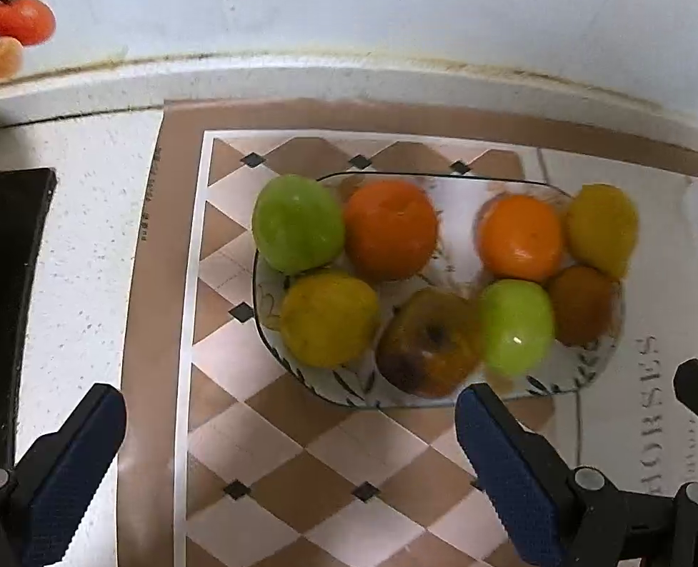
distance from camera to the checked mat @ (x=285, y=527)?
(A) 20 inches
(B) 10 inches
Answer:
B
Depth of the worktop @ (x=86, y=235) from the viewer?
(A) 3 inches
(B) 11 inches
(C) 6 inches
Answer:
B
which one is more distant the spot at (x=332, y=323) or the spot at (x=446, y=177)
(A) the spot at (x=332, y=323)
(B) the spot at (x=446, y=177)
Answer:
B
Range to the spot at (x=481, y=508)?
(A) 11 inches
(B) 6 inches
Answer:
A
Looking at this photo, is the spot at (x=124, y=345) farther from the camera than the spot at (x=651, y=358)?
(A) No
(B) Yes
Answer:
A
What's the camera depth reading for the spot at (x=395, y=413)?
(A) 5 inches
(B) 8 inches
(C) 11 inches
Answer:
C
